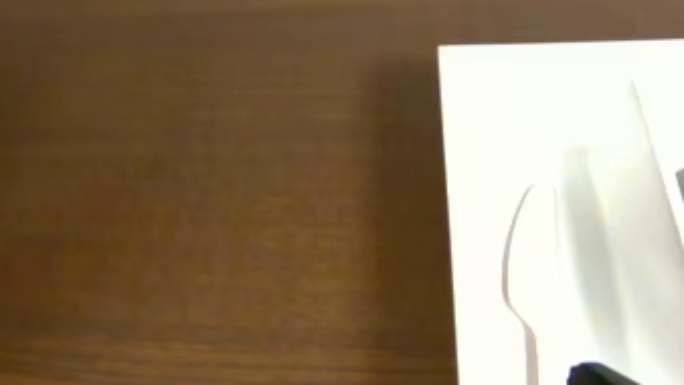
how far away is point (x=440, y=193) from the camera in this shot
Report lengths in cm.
The camera is 35.8 centimetres from point (x=440, y=193).

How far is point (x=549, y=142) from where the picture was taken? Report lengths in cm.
It's about 36.3 centimetres away.

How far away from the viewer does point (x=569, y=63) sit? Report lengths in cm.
The depth is 33.7 centimetres.

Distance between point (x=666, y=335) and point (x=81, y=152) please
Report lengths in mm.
It's about 319 millimetres.

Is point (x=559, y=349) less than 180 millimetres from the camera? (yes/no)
No

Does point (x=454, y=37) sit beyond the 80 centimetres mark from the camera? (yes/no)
No

